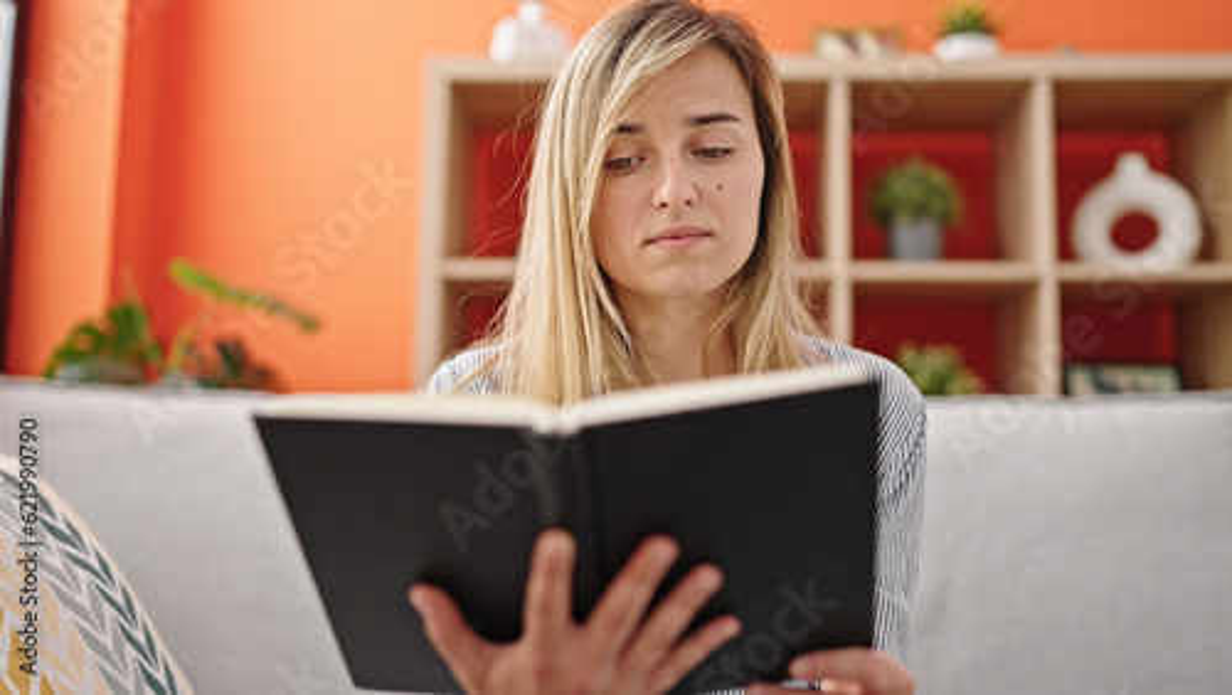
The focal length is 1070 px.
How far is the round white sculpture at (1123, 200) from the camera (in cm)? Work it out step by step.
Opposite edges: (1071, 223), (1202, 223)
Physical size ≈ 28.7 cm
Size in the image = 1202 − 1071 = 131 px
Distance from the camera = focal length × physical size / size in the image = 1070 × 28.7 / 131 = 234.4 cm
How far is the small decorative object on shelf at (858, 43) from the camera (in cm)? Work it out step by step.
Opposite edges: (813, 43), (902, 43)
Physical size ≈ 21.2 cm
Size in the image = 902 − 813 = 89 px
Distance from the camera = focal length × physical size / size in the image = 1070 × 21.2 / 89 = 254.9 cm
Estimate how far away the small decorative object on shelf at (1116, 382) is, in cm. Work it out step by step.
Opposite edges: (1064, 379), (1180, 379)
Physical size ≈ 26.2 cm
Size in the image = 1180 − 1064 = 116 px
Distance from the camera = focal length × physical size / size in the image = 1070 × 26.2 / 116 = 241.7 cm
